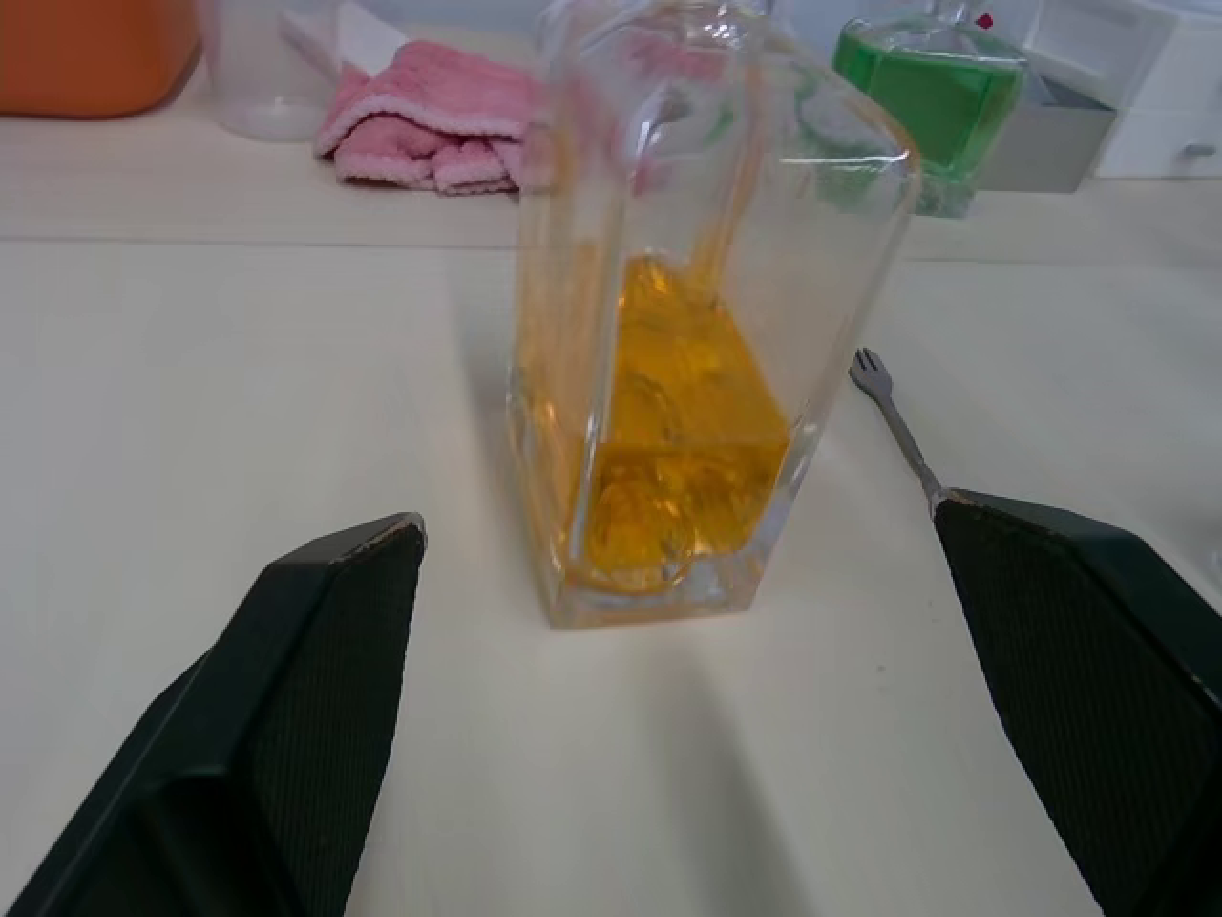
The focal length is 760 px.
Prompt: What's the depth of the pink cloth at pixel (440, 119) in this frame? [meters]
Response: It's roughly 0.361 m from the lens.

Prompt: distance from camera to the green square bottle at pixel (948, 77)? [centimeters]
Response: 39.4 cm.

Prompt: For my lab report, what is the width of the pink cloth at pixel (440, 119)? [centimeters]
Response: I'd estimate 9.8 cm.

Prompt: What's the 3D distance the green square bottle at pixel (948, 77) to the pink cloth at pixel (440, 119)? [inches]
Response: Close to 10.3 in.

